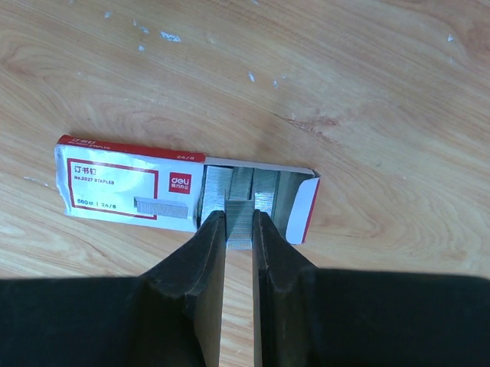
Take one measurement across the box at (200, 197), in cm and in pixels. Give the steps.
Actual size ≈ 12.1 cm
Edge pixels: (56, 176), (311, 214)
Size in the image = √((311 − 56)² + (214 − 176)²) = 258 px
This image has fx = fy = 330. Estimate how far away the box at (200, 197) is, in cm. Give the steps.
Distance = focal length × actual size ÷ size in the image = 330 × 12.1 ÷ 258 = 15.5 cm
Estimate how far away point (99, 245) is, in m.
0.185
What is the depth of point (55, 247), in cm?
18.7
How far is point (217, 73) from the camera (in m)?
0.143
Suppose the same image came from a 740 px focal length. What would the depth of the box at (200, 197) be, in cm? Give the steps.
Distance = focal length × actual size ÷ size in the image = 740 × 12.1 ÷ 258 = 34.7 cm
